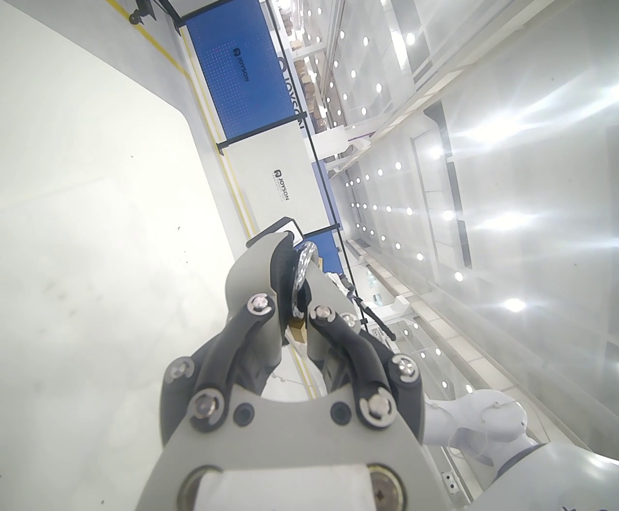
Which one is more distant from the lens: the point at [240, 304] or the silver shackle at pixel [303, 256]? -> the silver shackle at pixel [303, 256]
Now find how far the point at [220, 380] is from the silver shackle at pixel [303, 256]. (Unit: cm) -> about 7 centimetres
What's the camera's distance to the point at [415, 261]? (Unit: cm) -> about 626 centimetres
